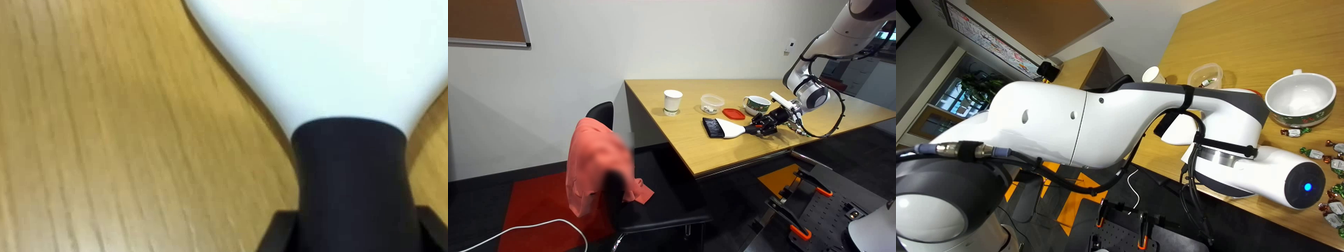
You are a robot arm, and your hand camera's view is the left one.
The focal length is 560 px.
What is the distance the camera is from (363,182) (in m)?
0.149

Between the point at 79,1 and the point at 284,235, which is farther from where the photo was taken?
the point at 79,1

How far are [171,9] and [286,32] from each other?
0.060m

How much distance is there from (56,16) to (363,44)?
12.0cm

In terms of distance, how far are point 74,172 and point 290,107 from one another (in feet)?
0.241

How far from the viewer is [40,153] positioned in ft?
0.623

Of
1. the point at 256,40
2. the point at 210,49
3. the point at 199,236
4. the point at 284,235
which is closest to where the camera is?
the point at 284,235

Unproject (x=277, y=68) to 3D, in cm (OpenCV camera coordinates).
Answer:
(1.8, -1.9, 18.8)

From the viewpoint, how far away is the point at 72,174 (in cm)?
18.6

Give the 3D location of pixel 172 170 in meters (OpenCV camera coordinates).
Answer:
(-0.017, 0.015, 0.189)

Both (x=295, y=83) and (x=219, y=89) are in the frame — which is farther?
(x=219, y=89)

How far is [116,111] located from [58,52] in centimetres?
3.6

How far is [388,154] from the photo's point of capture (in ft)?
0.519

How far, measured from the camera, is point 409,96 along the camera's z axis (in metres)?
0.181

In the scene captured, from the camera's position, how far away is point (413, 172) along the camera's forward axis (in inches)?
7.58

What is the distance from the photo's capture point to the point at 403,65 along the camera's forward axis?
188mm

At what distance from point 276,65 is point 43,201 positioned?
0.087 metres

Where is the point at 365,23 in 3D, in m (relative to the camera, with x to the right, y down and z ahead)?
(0.049, -0.035, 0.198)

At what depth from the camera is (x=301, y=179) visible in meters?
0.162

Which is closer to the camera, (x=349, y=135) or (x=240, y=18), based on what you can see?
(x=349, y=135)

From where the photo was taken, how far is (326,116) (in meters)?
0.171

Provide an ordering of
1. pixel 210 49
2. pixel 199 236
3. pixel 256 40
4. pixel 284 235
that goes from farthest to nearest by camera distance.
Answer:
pixel 210 49
pixel 256 40
pixel 199 236
pixel 284 235
